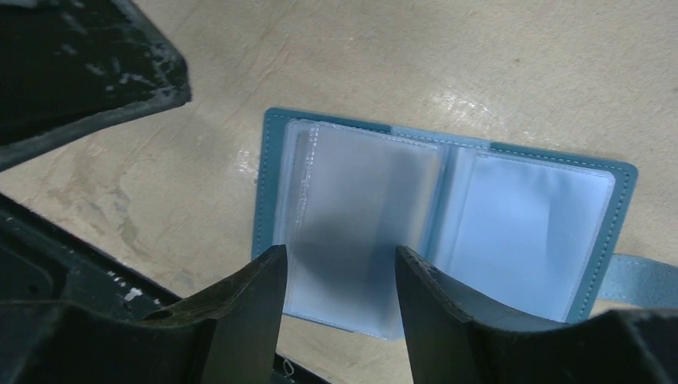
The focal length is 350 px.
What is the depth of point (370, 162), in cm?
14.8
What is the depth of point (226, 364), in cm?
6.9
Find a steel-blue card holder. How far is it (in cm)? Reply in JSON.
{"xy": [547, 182], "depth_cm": 13.9}
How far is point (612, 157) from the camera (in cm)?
14.4
